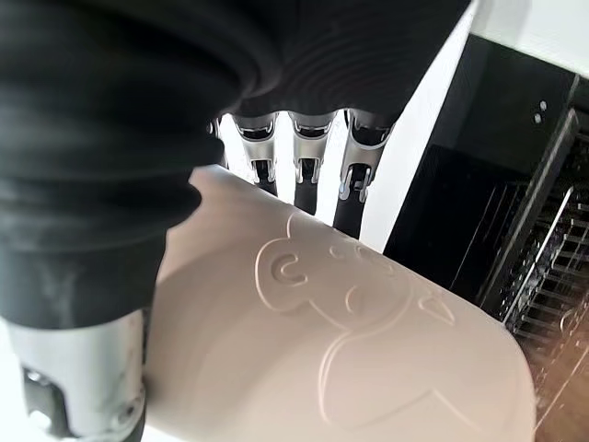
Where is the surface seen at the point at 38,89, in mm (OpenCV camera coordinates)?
(-31, -19, 36)

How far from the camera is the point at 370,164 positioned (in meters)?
0.128

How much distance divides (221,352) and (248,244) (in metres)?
0.032

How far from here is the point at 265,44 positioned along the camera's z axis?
0.163 feet

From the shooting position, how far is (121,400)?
61 millimetres

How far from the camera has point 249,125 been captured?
0.122 m

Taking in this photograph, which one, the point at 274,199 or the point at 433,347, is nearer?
the point at 433,347

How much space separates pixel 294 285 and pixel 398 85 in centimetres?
6.0

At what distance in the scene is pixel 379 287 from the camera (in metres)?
0.092

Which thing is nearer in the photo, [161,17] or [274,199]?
[161,17]

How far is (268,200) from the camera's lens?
104 mm

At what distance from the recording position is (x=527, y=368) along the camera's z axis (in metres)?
0.094

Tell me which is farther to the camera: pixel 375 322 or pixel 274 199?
pixel 274 199

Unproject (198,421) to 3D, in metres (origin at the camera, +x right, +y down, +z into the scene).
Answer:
(-0.020, 0.045, 0.071)

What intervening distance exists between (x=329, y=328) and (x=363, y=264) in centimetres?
2.8

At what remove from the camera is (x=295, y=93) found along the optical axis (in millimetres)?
71

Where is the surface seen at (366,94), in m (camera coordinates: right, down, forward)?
(0.022, -0.037, 0.075)

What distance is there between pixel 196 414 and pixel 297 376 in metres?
0.026

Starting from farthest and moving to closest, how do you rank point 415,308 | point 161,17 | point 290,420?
point 415,308 > point 290,420 > point 161,17

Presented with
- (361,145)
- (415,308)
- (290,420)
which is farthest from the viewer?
(361,145)

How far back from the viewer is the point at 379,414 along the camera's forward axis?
0.240ft

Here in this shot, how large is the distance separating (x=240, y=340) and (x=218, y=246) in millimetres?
28

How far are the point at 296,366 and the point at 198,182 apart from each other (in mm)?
66
